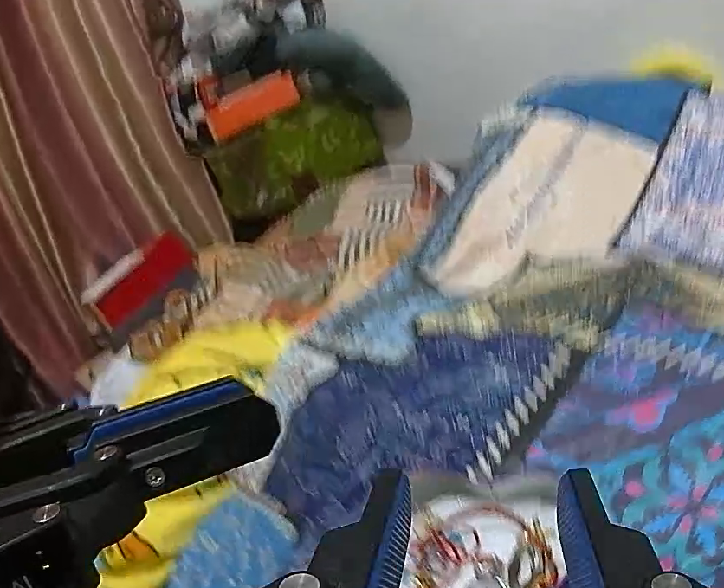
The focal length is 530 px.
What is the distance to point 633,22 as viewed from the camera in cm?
112.8

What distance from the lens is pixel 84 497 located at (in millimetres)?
103

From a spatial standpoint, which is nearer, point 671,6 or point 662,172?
point 662,172

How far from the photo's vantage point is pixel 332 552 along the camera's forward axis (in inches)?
3.52

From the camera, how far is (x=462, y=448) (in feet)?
0.95

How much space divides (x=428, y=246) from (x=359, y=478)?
353 millimetres

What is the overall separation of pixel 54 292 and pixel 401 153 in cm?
128.8

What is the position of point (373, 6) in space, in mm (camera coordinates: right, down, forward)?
(-6, -944, 1583)

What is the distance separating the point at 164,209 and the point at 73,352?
0.58 metres

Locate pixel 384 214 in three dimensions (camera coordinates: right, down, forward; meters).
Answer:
(0.041, -0.159, 1.067)

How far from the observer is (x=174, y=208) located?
6.024 feet

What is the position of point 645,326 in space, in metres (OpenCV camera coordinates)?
(0.179, 0.018, 0.305)

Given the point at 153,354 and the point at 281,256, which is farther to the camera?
the point at 281,256

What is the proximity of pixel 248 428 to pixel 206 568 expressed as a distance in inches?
13.46

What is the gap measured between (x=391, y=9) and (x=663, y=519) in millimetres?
1693

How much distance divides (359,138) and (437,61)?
37.3cm

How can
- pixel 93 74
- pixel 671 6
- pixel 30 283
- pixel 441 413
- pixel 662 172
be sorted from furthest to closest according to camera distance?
pixel 93 74 → pixel 30 283 → pixel 671 6 → pixel 662 172 → pixel 441 413

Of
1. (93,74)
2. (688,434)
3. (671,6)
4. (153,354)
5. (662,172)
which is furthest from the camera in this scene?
(93,74)

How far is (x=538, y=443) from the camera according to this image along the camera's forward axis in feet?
0.88

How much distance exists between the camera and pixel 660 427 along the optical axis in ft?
0.78

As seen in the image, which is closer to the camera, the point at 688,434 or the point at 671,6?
the point at 688,434

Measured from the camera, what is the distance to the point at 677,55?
110.0cm

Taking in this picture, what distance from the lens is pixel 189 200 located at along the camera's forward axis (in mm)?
1860
